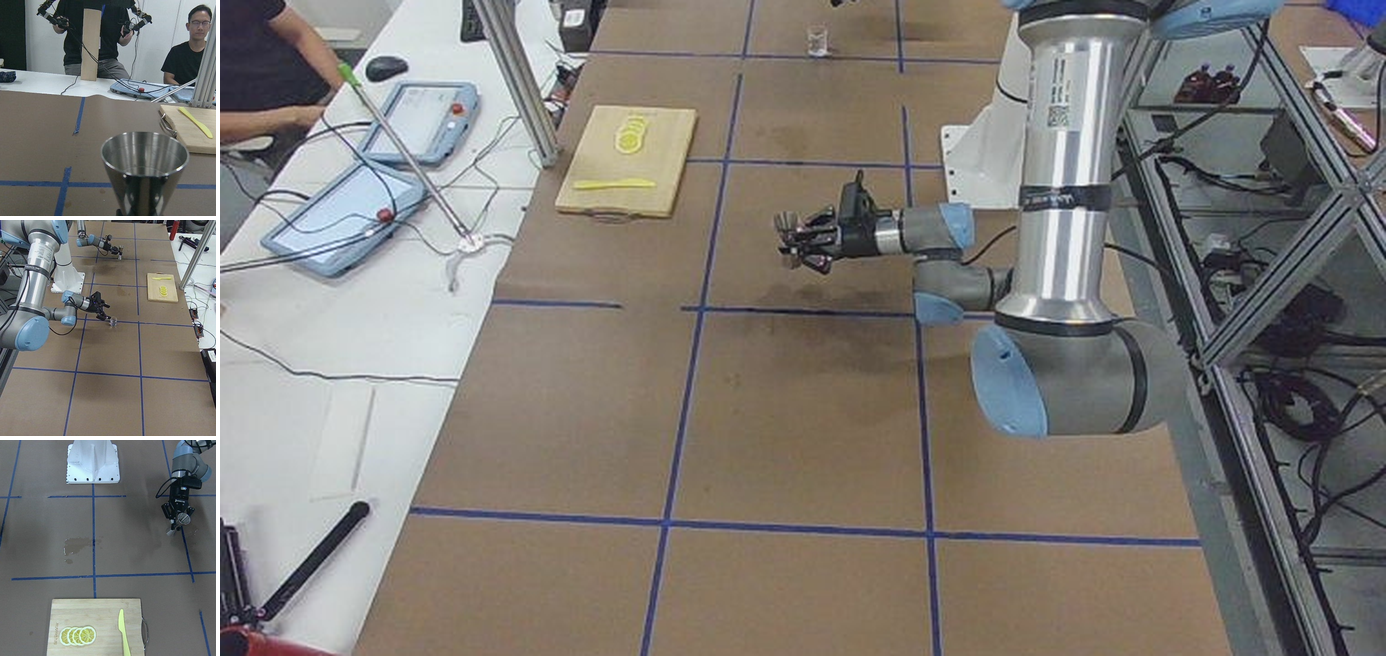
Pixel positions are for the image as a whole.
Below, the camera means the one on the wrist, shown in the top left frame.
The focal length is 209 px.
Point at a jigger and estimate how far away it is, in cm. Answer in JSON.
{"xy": [145, 167], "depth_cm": 17.8}
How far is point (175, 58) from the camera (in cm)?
180.4
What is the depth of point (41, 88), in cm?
102.6
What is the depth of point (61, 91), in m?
1.029
